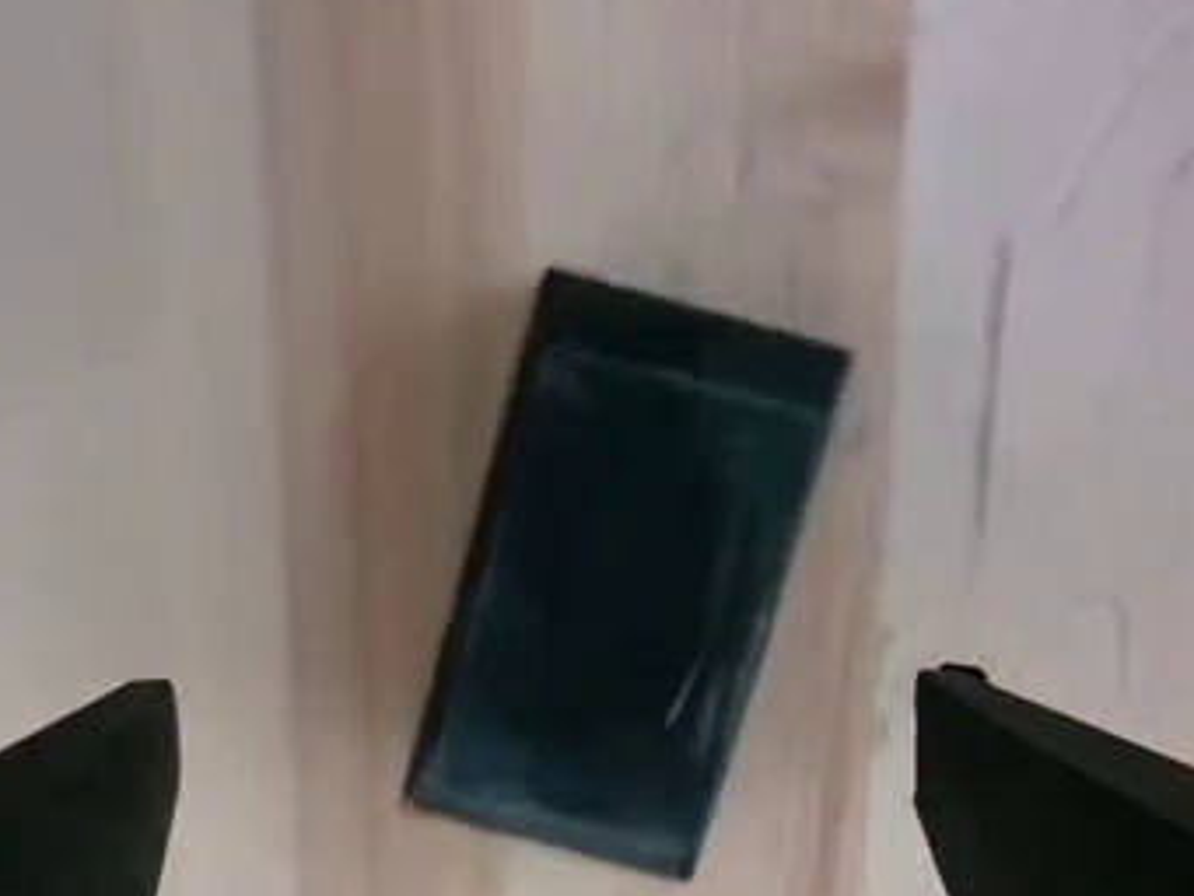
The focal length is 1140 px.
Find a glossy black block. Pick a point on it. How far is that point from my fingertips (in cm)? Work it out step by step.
Where the fingertips would meet: pixel (574, 736), depth: about 10.9 cm
Glossy black block: pixel (628, 572), depth: about 12.2 cm
Ahead = object depth - fingertip depth = 12.2 - 10.9 = 1.3 cm
Right of the fingertips: about 0.7 cm
Down from the fingertips: about -1.5 cm
Distance = sqrt(ahead^2 + right^2 + down^2) = sqrt(1.3^2 + 0.7^2 + (-1.5)^2) = 2.1 cm
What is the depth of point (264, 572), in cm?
14.2
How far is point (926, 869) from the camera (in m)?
0.139
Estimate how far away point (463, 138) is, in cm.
13.3
